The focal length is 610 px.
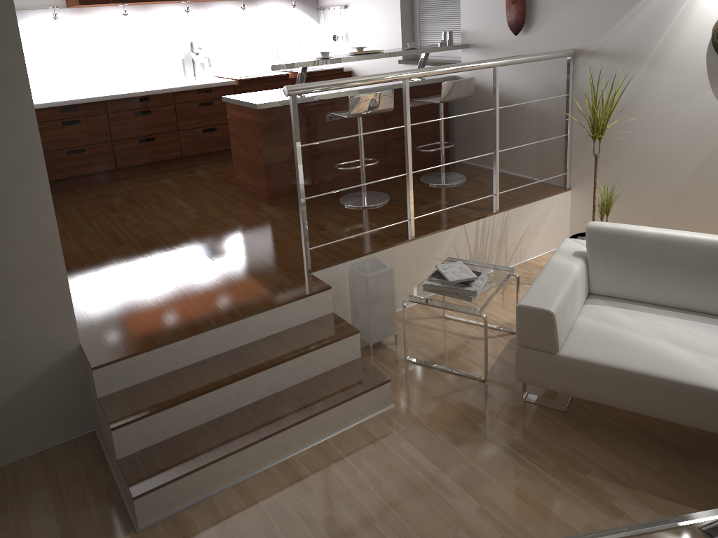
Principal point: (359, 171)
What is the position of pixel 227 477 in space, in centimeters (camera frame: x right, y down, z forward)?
(-54, 126, 252)

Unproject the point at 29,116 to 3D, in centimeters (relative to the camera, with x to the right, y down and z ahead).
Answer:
(-136, -22, 254)

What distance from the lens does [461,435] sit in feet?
9.00

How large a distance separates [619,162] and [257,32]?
13.7 ft

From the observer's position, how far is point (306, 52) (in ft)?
23.7

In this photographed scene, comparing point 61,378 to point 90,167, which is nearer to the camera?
point 61,378

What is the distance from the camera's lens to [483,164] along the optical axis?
542cm

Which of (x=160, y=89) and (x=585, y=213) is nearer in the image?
(x=585, y=213)

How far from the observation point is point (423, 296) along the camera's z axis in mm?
3195

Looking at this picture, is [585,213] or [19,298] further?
[585,213]

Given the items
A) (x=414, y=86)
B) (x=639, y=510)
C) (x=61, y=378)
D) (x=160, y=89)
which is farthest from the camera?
(x=160, y=89)

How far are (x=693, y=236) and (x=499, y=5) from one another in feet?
8.63

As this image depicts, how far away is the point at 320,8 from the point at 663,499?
593 centimetres

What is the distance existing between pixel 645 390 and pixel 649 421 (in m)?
0.40

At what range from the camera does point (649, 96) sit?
158 inches

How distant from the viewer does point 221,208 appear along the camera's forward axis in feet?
15.4

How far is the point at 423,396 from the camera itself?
303 cm

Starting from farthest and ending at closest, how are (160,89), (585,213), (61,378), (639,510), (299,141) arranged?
(160,89) → (585,213) → (299,141) → (61,378) → (639,510)

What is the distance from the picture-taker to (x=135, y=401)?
2.63 metres

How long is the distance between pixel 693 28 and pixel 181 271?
3375mm

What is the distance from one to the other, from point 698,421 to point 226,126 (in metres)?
4.83

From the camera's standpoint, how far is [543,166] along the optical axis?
15.9 feet

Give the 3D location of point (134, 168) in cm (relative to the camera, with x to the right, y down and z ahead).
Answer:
(-211, -2, 577)
